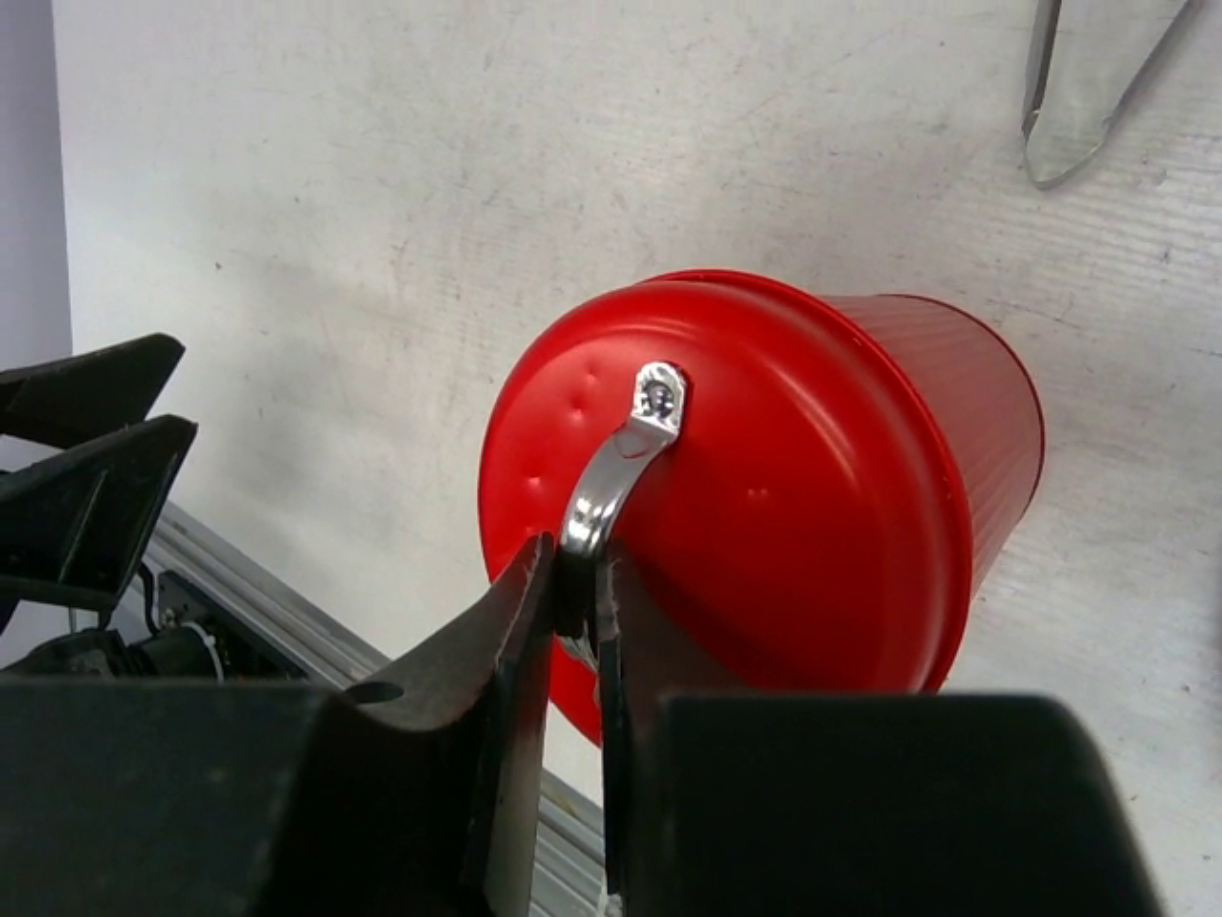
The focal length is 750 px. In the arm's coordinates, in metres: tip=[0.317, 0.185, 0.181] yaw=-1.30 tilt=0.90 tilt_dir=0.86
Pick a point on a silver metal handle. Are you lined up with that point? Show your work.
Silver metal handle: at (629, 459)
Going straight down, the gripper lands at: (851, 452)
Gap right in the image ≈ 0.014 m, ignoring height (the point only appears left of the landing spot because of the viewpoint)
Gap up in the image ≈ 0.020 m
Image right, in the arm's axes = (cos(yaw), sin(yaw)) = (cos(-1.30), sin(-1.30)) = (0.267, -0.964)
Image up, in the arm's axes = (-sin(yaw), cos(yaw)) = (0.964, 0.267)
Move = gap right × image right + gap up × image up = 0.014 × (0.267, -0.964) + 0.020 × (0.964, 0.267) = (0.023, -0.008) m
Target = tip + move = (0.317, 0.185) + (0.023, -0.008) = (0.340, 0.177) m
Length of the move = √(0.023² + (-0.008)²) = 0.024 m
Lined up (within 0.02 m)? 0.024 ≥ 0.02, so no
